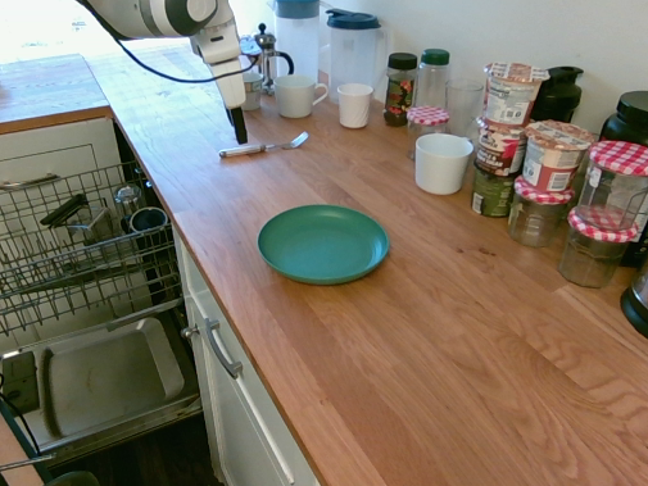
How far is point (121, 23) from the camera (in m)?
0.77
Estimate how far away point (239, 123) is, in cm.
91.7
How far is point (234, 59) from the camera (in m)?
0.82
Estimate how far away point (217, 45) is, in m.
0.81
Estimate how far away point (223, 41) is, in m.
0.82
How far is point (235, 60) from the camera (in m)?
0.82
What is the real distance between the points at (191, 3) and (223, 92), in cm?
15.0
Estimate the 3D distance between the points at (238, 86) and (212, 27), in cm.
10.4
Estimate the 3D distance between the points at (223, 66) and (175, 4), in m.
0.13
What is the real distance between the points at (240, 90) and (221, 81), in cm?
3.5
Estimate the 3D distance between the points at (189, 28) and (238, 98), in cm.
13.9
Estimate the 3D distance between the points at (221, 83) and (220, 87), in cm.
0.7
